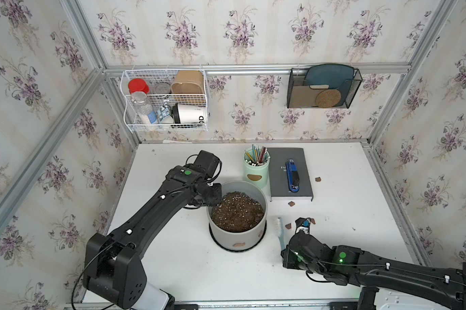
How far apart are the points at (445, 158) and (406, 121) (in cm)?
23.7
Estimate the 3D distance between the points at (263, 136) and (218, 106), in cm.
28.0
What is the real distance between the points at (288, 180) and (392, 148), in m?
0.517
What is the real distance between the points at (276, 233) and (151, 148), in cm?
73.8
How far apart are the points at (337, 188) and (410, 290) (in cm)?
58.1
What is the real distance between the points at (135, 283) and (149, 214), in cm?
12.4
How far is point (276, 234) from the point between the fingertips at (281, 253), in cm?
6.2
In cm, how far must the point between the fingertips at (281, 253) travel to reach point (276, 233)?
6.6
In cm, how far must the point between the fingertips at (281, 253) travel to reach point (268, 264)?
8.1
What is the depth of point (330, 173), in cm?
110.1
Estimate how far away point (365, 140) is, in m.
1.273
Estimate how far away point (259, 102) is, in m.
1.121
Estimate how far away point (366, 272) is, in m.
0.528
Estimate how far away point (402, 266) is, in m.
0.509
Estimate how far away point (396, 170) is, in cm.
111.1
